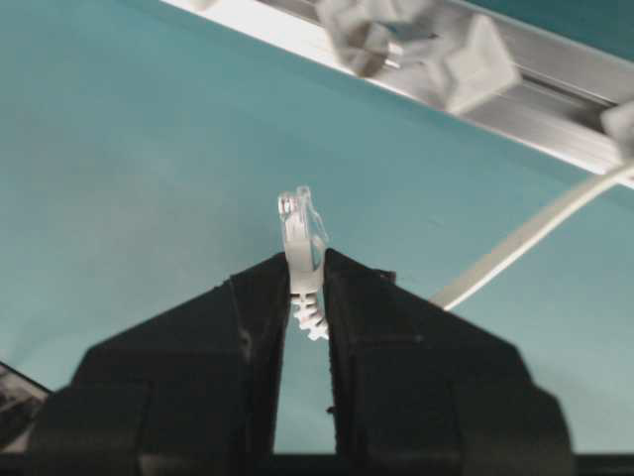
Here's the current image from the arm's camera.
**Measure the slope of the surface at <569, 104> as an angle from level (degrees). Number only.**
11

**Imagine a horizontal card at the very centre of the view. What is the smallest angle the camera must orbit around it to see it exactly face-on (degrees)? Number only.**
25

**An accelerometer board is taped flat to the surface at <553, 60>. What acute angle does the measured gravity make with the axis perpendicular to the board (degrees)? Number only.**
39

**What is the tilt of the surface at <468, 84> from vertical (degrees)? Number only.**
75

